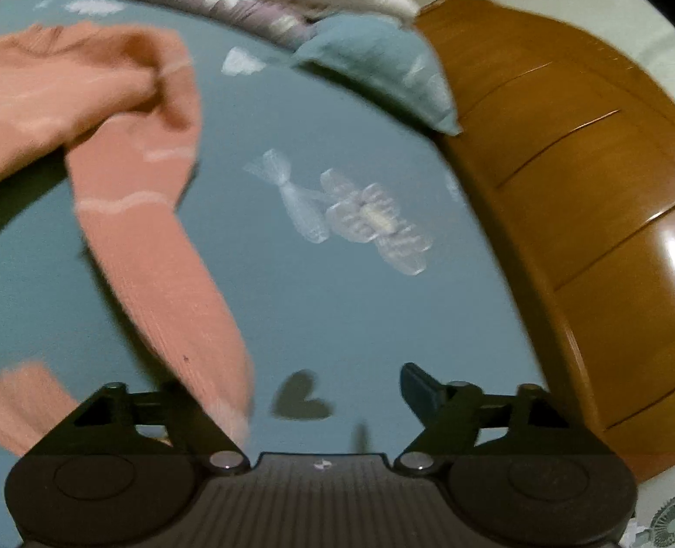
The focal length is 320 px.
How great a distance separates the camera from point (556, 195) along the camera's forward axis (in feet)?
1.664

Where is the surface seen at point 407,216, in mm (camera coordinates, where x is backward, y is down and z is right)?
(-422, -77, 94)

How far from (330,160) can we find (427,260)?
17.2cm

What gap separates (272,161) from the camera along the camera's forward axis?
31.7cm

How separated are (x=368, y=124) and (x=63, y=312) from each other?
22.77 inches

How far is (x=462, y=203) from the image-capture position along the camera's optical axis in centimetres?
62.7

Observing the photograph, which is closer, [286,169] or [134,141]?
[134,141]

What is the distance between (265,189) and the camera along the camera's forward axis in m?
0.284

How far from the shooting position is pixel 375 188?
1.368 feet

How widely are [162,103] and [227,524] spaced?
0.983 feet

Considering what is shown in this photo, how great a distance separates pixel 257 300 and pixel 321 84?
0.540 metres

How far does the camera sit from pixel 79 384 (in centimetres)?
11.4

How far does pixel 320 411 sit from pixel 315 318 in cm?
6.9

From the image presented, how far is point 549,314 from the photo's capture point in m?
0.461

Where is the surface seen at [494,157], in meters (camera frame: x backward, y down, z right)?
(-0.643, -0.268, 0.358)

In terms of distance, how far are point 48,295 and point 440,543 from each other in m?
0.197

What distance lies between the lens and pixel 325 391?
0.664 ft

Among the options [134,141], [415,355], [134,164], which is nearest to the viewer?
[134,164]

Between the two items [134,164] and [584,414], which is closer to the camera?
[134,164]

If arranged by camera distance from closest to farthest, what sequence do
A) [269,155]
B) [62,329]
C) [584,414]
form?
[62,329] → [269,155] → [584,414]

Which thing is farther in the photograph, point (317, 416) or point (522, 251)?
point (522, 251)

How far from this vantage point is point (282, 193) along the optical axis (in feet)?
0.966

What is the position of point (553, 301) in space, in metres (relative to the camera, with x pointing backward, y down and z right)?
(-0.466, 0.042, 0.375)
